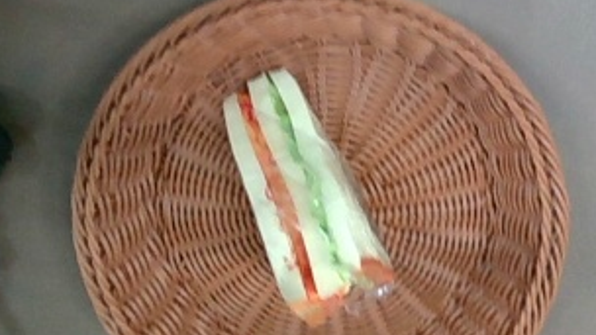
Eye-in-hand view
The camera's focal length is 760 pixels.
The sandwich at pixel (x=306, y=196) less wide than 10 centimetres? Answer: Yes
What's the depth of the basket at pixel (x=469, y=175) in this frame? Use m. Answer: 0.482 metres
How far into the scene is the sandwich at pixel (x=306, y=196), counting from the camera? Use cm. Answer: 40.6 centimetres
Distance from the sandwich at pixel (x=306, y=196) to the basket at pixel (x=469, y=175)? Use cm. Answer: 12.3 centimetres
